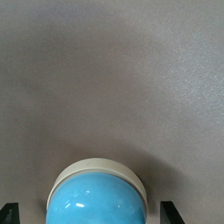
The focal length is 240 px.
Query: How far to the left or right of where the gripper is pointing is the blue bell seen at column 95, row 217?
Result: 5 millimeters right
